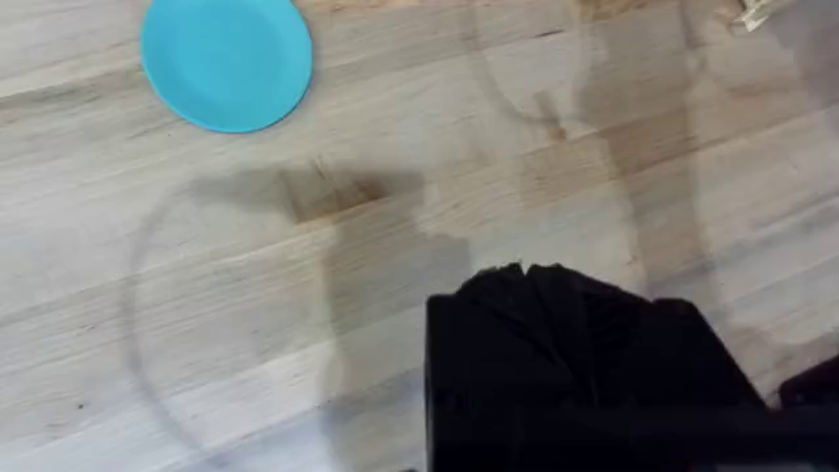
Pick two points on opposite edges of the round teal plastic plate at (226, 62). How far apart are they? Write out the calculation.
Actual size ≈ 11.4 cm
Opposite edges: (142, 66), (311, 66)
Apparent size = 311 − 142 = 169 px
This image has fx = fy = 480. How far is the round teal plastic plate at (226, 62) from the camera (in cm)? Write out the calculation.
Depth = focal length × actual size ÷ apparent size = 480 × 11.4 ÷ 169 = 32.4 cm
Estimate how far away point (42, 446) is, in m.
0.33
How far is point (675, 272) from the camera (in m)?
0.44
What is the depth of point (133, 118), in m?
0.33
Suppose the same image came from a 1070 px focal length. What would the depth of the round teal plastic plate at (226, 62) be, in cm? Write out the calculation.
Depth = focal length × actual size ÷ apparent size = 1070 × 11.4 ÷ 169 = 72.2 cm
